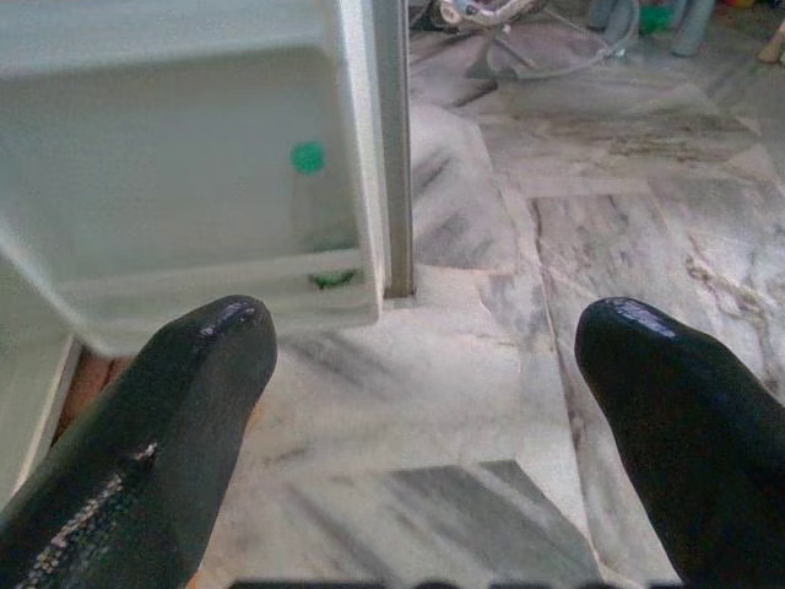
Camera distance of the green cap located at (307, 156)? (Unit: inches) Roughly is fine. 18 inches
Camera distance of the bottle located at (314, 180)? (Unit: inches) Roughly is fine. 19 inches
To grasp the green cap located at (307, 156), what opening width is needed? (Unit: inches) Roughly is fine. 1 inch
